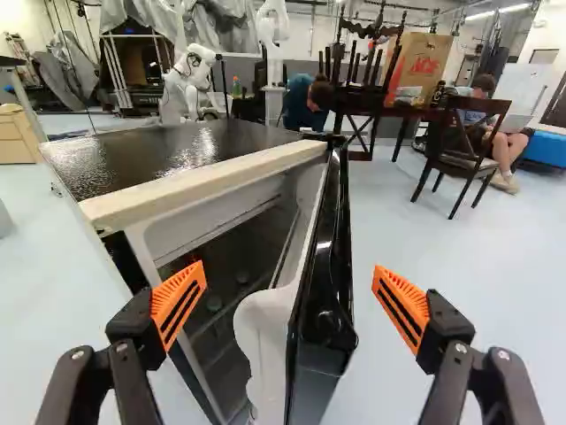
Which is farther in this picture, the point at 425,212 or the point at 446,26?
the point at 446,26

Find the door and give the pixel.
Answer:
[321,311]

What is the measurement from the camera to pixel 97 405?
0.094m

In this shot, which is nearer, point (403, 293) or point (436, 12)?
point (403, 293)

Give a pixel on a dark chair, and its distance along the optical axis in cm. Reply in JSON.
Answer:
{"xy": [460, 155], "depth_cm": 171.9}

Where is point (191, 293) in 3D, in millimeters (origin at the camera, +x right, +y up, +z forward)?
(-73, -52, 154)

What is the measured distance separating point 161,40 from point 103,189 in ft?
17.872

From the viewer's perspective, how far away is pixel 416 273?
126.4 centimetres

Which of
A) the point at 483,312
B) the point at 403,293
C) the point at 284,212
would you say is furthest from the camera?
the point at 483,312

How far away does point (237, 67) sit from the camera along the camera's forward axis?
3.019m

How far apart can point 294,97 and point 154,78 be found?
177.45 inches

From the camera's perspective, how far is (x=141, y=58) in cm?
416.8

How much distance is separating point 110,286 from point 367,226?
5.455 ft

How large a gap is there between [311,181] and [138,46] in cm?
570.2

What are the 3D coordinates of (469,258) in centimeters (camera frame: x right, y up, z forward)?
(117.4, -24.4, 138.6)

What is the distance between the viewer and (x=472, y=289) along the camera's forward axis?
1176 millimetres

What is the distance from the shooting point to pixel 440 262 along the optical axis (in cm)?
134.5

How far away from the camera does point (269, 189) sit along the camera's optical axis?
20.35 inches

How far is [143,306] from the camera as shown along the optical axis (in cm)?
11.6
